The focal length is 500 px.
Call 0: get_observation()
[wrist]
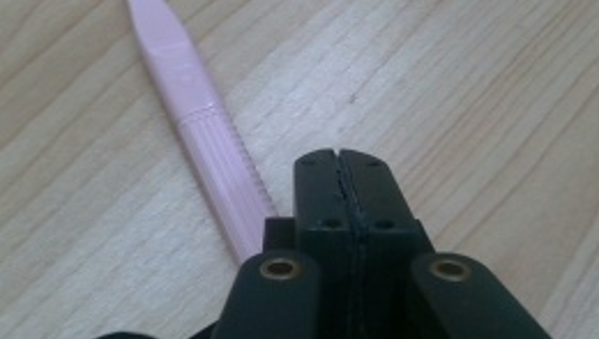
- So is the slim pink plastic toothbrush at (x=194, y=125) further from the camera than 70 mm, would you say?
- yes
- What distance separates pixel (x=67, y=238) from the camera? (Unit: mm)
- 109 mm
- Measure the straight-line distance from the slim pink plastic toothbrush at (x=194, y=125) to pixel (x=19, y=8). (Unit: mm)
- 56 mm
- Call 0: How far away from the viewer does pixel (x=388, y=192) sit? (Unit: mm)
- 91 mm
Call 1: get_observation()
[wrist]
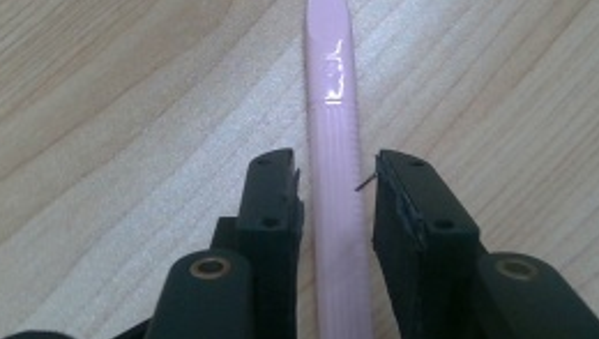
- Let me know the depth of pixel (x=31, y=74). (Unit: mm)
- 137 mm
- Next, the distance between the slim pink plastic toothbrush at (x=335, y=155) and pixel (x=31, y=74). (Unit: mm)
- 85 mm
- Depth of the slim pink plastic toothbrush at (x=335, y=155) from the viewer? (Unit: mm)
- 132 mm
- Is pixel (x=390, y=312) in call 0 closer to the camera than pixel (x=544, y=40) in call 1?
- yes
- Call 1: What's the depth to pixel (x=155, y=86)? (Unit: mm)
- 136 mm
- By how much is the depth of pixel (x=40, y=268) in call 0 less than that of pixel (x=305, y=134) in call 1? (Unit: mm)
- 28 mm
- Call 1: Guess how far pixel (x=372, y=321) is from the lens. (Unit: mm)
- 123 mm
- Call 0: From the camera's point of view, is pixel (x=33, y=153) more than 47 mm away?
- yes
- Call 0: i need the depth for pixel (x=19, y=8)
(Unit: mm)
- 130 mm
